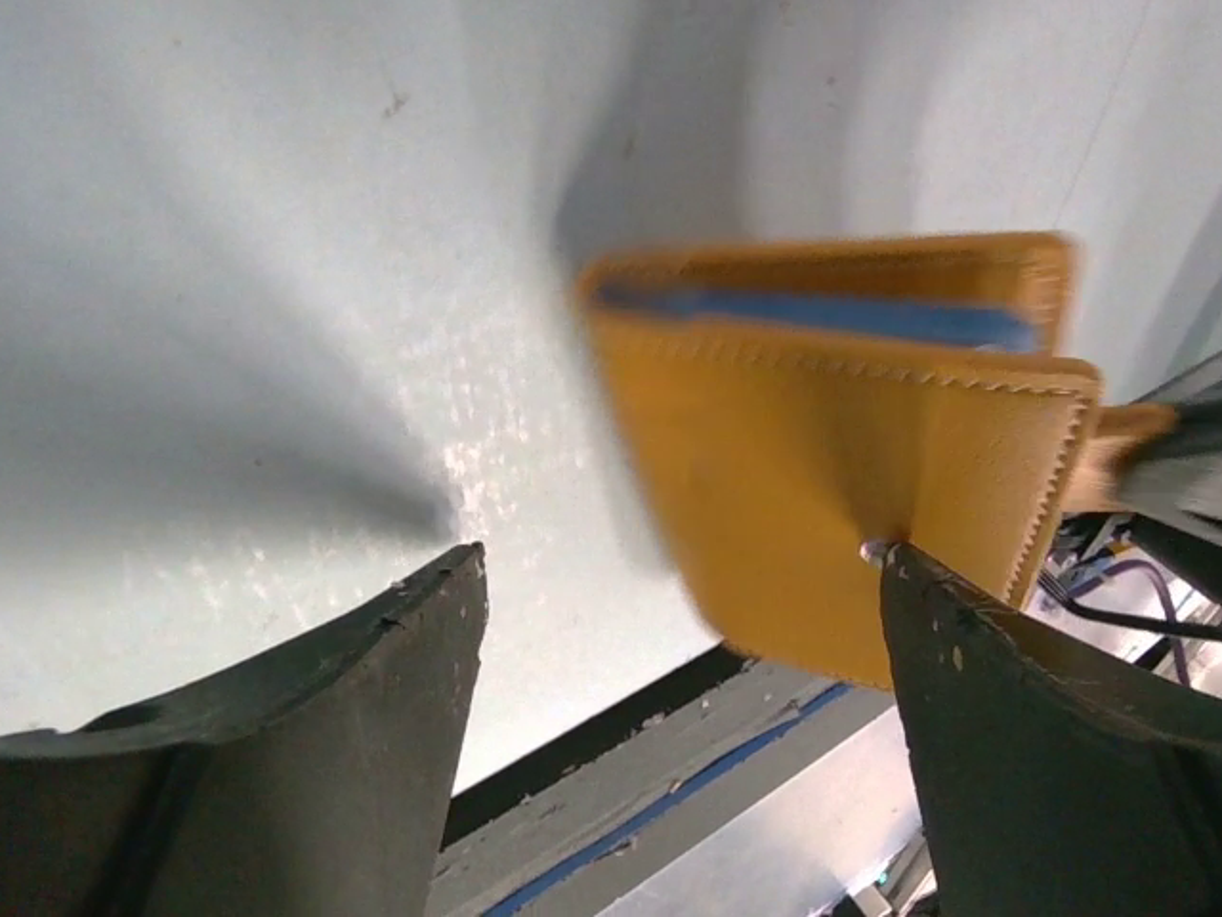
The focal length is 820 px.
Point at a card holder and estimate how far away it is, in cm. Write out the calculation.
Pixel: (823, 440)
Opposite edges: (636, 474), (1080, 455)
Apparent size = sqrt((1080 - 636)^2 + (474 - 455)^2) = 444 px
True size ≈ 7.6 cm
Depth = focal length * true size / apparent size = 820 * 7.6 / 444 = 14.0 cm
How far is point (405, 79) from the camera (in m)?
0.098
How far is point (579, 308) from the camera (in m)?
0.136
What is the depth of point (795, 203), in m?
0.151
